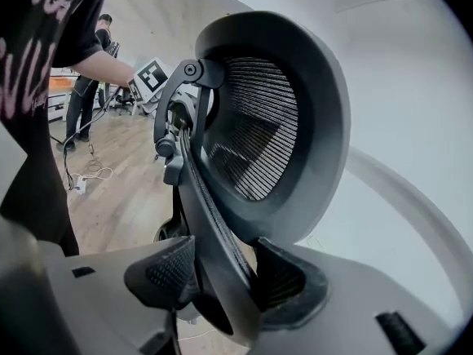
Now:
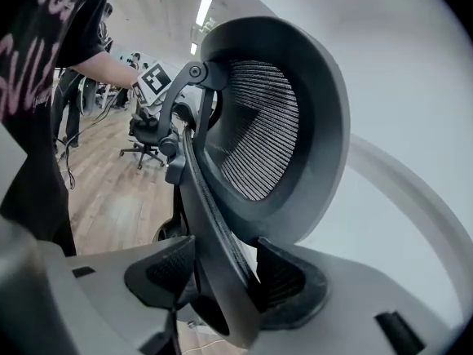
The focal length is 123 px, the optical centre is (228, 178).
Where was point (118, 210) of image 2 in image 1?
[157, 205]
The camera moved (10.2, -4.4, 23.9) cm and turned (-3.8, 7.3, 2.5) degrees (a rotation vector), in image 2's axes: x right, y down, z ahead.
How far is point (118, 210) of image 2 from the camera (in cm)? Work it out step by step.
Match in image 1: (157, 205)
Lens distortion: too large to triangulate
Estimated depth ≈ 91.5 cm
